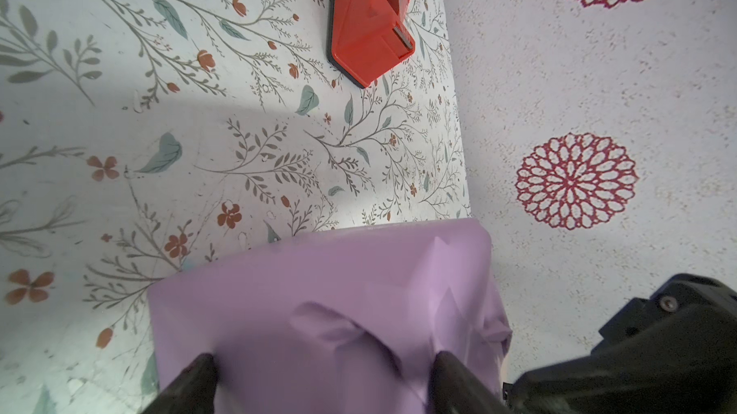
[request] How far away is the red tape dispenser at <365, 25> from the hand's fingertips, in cm?
[reply] About 25.6 centimetres straight-line.
